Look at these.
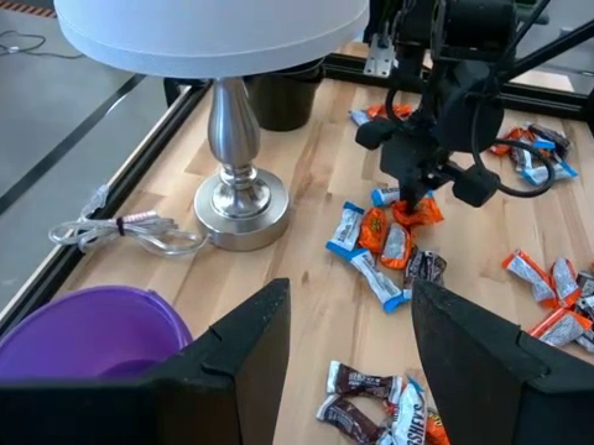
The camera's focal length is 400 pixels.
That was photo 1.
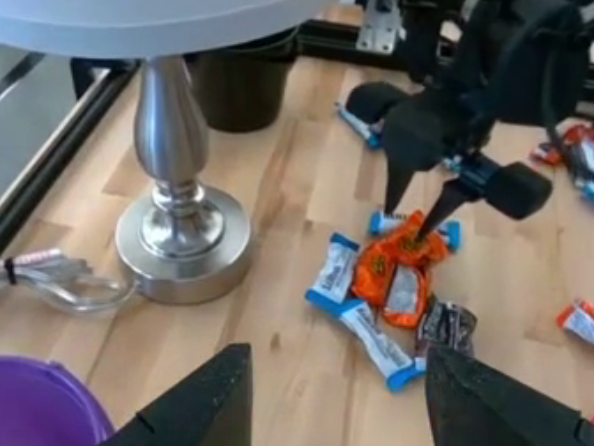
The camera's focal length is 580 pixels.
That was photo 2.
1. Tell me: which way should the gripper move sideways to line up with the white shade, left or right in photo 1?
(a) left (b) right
a
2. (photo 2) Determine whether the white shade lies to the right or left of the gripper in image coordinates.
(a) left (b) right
a
